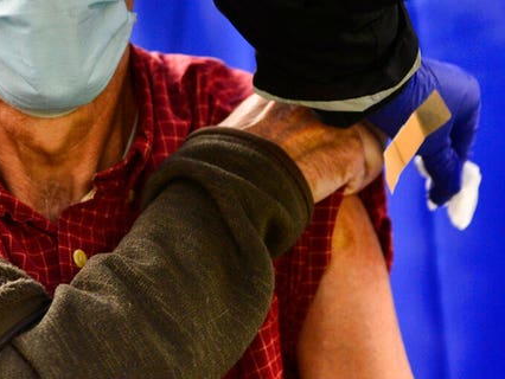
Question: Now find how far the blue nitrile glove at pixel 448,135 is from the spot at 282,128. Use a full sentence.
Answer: In the real scene, the spot at 282,128 and the blue nitrile glove at pixel 448,135 are separated by 145 millimeters, point to point.

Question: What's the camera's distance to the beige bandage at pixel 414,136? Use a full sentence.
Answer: The distance from the camera to the beige bandage at pixel 414,136 is 1107 millimeters.

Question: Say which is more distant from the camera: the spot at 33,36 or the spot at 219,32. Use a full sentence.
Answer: As for the spot at 33,36 and the spot at 219,32, the farther away is the spot at 219,32.

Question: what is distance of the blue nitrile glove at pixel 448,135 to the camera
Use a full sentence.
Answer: Relative to the camera, the blue nitrile glove at pixel 448,135 sits at a depth of 1157 millimeters.

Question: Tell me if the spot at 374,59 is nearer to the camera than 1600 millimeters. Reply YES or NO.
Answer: YES.

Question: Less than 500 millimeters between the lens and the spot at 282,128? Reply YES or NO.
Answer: NO.

